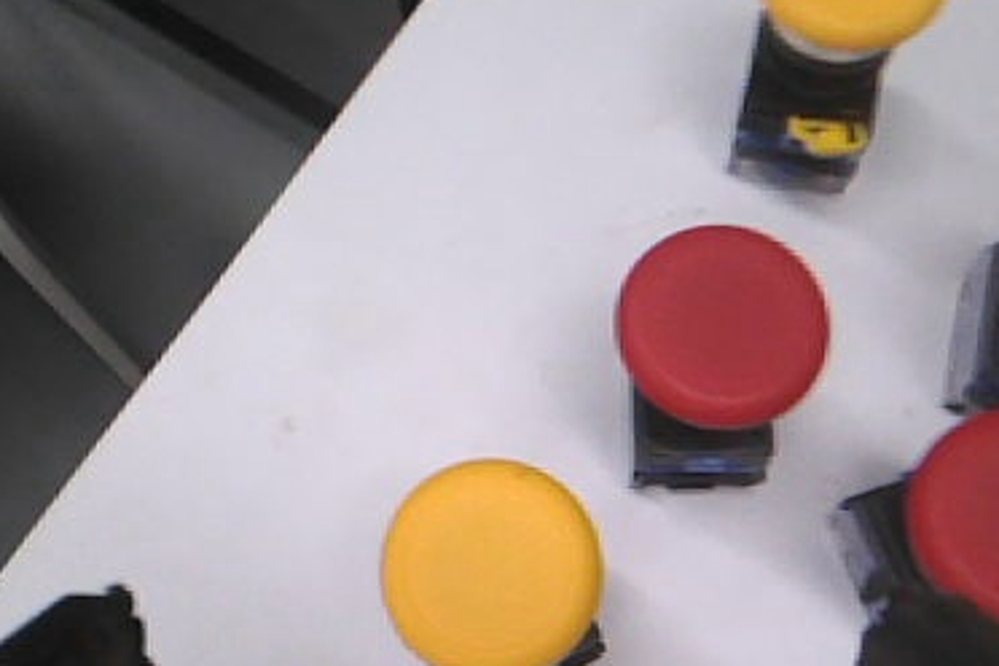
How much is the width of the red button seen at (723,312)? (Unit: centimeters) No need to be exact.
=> 4cm
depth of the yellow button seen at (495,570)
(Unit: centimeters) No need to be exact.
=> 22cm
